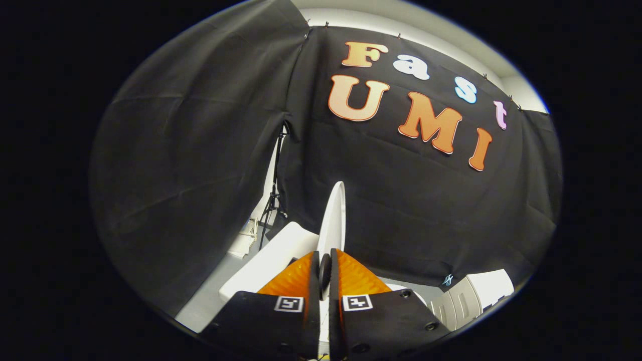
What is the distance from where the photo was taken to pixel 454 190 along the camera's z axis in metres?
0.871

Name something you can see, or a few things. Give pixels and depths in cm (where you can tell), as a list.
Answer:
- white tank (273, 257): 39.6 cm
- booth wall (200, 150): 62.1 cm
- toilet lid (333, 220)

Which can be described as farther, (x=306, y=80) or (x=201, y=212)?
(x=306, y=80)

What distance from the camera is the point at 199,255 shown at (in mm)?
802

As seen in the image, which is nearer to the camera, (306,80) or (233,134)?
(233,134)

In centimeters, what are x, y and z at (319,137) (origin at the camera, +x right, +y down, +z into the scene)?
(-4.6, -37.7, 113.2)

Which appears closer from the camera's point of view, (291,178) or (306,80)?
(306,80)

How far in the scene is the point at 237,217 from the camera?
122.1cm

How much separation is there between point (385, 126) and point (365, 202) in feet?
2.047

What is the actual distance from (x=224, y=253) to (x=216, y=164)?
1.052 m

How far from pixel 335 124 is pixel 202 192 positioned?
995mm

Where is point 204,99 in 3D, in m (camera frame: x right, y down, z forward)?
(-0.557, -0.443, 0.472)

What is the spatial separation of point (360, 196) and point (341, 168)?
26.9cm

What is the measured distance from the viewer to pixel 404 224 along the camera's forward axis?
1071 mm

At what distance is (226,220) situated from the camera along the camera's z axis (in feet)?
3.490

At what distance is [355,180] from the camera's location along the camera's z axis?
3.666 ft

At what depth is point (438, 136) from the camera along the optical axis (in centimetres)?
82.0

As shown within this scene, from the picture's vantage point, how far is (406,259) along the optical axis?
1149mm
